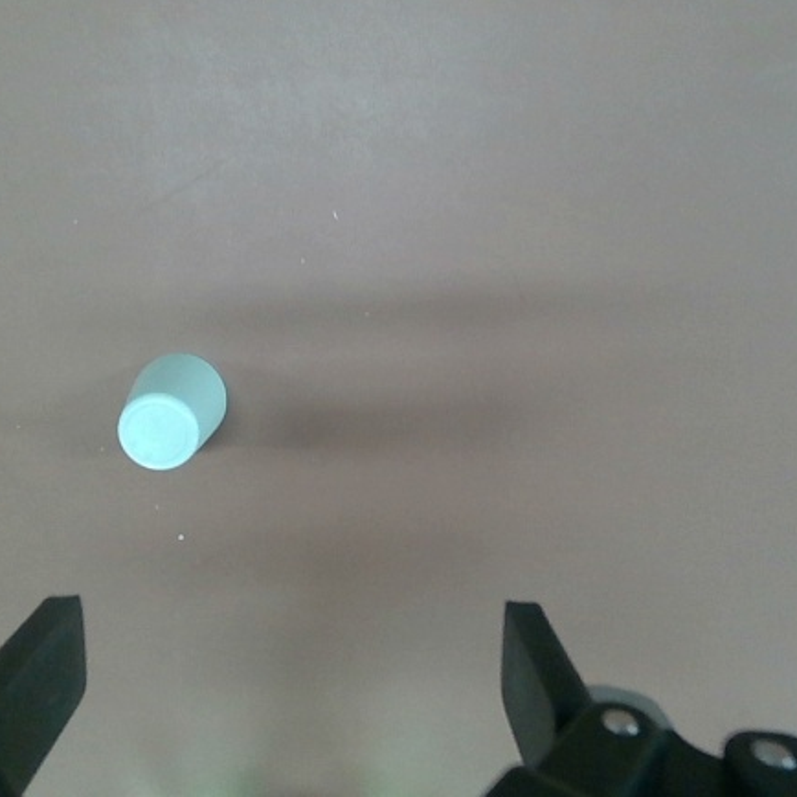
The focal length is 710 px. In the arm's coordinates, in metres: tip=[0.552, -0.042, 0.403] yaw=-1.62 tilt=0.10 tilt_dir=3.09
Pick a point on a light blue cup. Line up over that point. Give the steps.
Light blue cup: at (173, 410)
Where the gripper would land: (328, 325)
Offset right in the image ≈ -0.105 m
Offset up in the image ≈ -0.043 m
Image right, in the arm's axes = (cos(yaw), sin(yaw)) = (cos(-1.62), sin(-1.62)) = (-0.049, -0.999)
Image up, in the arm's axes = (-sin(yaw), cos(yaw)) = (0.999, -0.049)
Move = offset right * image right + offset up * image up = -0.105 * (-0.049, -0.999) + (-0.043) * (0.999, -0.049) = (-0.038, 0.107) m
Target = tip + move = (0.552, -0.042) + (-0.038, 0.107) = (0.514, 0.065) m
Length of the move = sqrt((-0.038)^2 + 0.107^2) = 0.114 m
Lined up already (within 0.02 m)? 0.114 >= 0.02, so no
